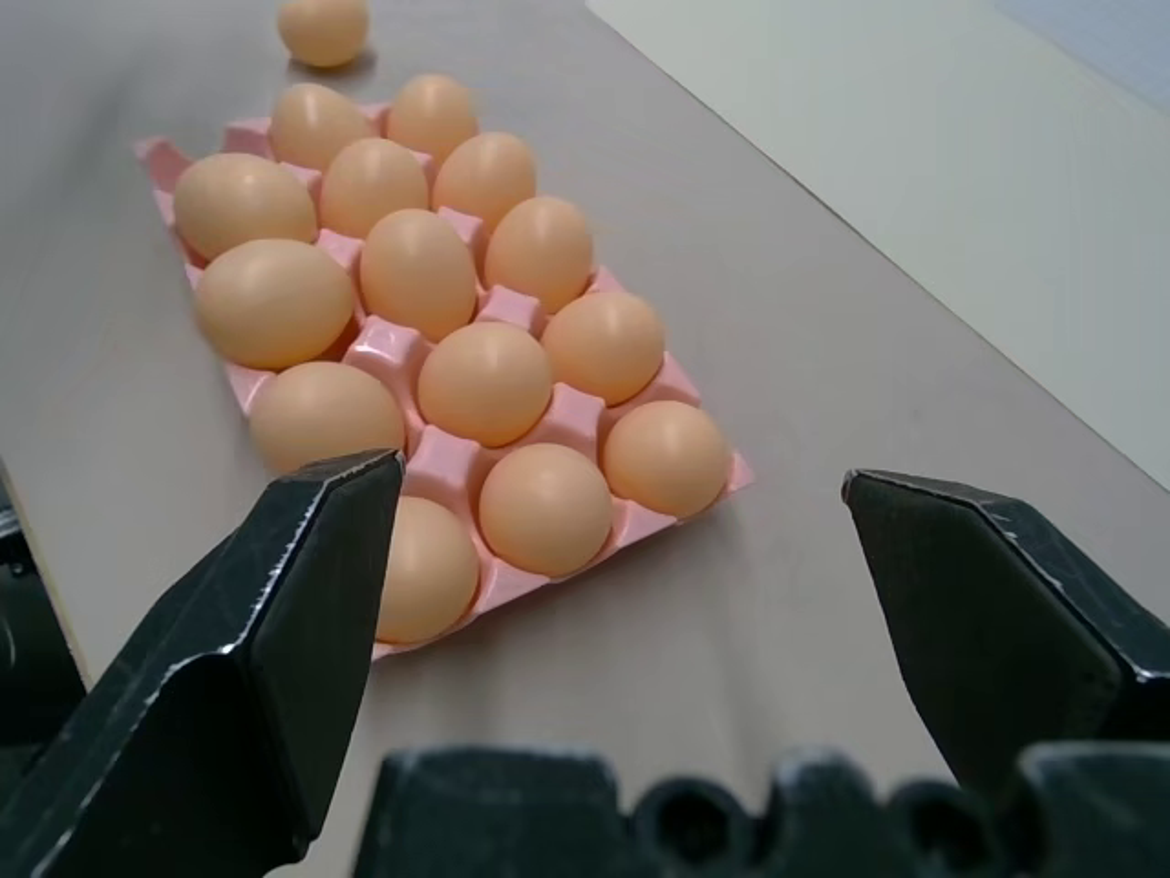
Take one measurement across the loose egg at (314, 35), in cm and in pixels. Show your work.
True size ≈ 4.4 cm
Edge pixels: (280, 35), (368, 35)
Apparent size = 368 - 280 = 88 px
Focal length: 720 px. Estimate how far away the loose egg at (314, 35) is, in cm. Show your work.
Depth = focal length * true size / apparent size = 720 * 4.4 / 88 = 36.0 cm
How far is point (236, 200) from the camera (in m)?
0.24
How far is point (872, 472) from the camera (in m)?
0.10
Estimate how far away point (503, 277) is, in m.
0.26
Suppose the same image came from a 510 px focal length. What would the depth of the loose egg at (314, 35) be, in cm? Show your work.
Depth = focal length * true size / apparent size = 510 * 4.4 / 88 = 25.5 cm
